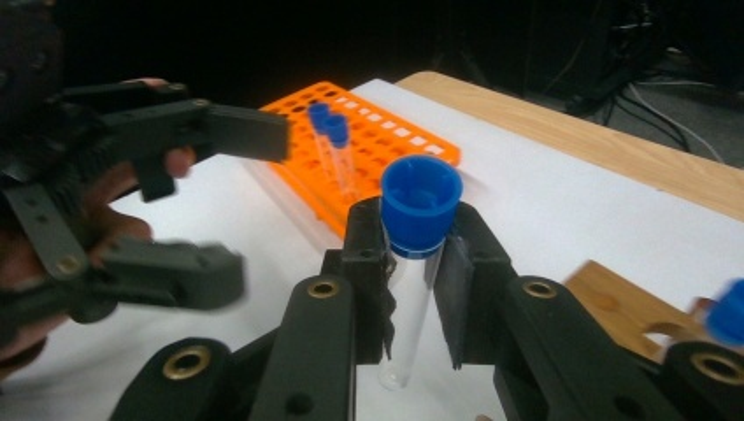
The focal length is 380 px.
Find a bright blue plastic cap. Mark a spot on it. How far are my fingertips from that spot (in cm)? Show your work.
Where the fingertips would meet: at (401, 232), depth: about 11.2 cm
Bright blue plastic cap: at (422, 183), depth: about 7.2 cm
Ahead = object depth - fingertip depth = 7.2 - 11.2 = -4.0 cm
Right of the fingertips: about 0.1 cm
Down from the fingertips: about -1.2 cm
Distance = sqrt(ahead^2 + right^2 + down^2) = sqrt((-4.0)^2 + 0.1^2 + (-1.2)^2) = 4.2 cm
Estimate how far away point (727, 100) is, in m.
1.45
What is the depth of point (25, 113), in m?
0.15
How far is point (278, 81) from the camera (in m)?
1.13
